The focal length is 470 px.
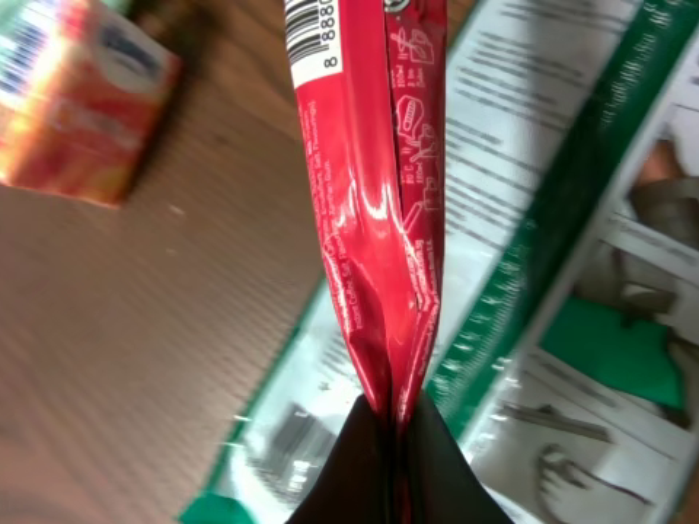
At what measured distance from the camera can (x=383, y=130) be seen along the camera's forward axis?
0.268 feet

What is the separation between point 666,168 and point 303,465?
153mm

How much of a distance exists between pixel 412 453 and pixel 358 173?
0.05 meters

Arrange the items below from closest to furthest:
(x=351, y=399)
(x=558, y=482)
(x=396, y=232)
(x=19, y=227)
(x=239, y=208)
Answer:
(x=396, y=232)
(x=558, y=482)
(x=351, y=399)
(x=239, y=208)
(x=19, y=227)

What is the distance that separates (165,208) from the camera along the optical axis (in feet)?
0.68

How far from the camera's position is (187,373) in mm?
197

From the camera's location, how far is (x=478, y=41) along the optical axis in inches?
6.47

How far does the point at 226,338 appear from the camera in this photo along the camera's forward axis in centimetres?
19.2

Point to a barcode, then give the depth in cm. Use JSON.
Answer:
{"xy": [334, 34], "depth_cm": 8.3}

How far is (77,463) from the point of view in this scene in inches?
8.23

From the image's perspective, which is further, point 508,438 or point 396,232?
point 508,438

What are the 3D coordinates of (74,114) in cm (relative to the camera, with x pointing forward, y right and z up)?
(18.3, -10.2, 5.5)

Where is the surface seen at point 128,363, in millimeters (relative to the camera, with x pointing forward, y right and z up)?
(206, -93, -43)

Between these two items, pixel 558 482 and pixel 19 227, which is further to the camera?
pixel 19 227

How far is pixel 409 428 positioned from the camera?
0.08 m

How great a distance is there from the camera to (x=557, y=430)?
141 millimetres

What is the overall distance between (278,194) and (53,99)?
0.277ft

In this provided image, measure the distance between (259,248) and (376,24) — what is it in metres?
0.12
